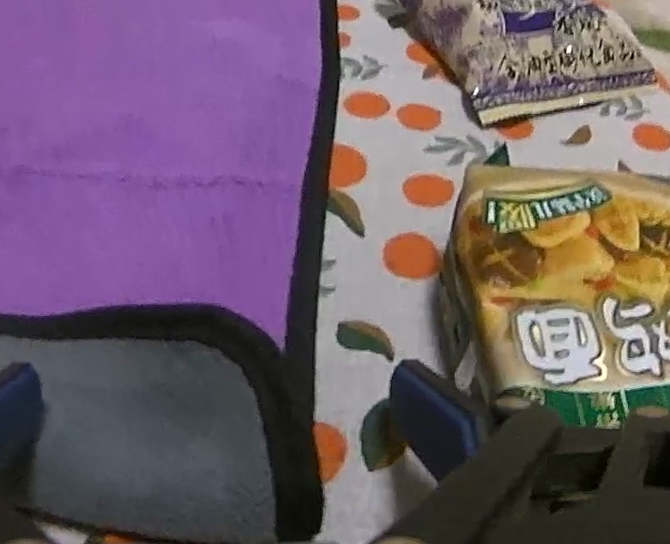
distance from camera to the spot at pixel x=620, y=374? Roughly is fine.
About 14 centimeters.
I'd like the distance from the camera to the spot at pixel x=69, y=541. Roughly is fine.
About 14 centimeters.
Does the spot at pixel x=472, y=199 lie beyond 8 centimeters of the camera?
Yes.
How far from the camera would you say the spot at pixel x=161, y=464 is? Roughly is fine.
About 14 centimeters.
